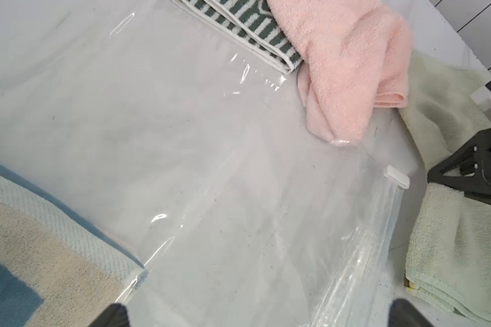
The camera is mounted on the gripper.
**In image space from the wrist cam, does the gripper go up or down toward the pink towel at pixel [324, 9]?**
up

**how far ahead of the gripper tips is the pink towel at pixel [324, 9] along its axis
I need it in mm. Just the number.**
389

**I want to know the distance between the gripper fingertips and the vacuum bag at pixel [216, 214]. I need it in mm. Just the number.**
234

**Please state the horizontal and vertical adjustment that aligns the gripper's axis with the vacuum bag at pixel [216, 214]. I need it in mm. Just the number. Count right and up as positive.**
-23, -133

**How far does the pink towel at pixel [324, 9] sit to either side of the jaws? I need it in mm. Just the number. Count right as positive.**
111

